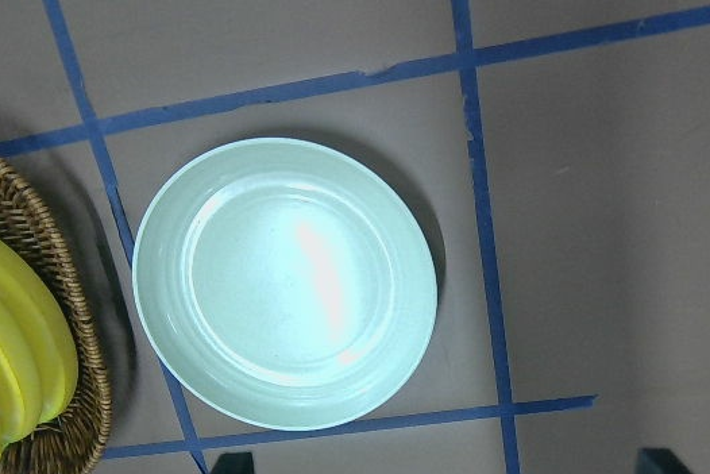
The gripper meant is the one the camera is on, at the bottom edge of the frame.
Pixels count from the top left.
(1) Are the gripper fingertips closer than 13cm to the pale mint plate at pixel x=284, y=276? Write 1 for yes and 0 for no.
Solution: 0
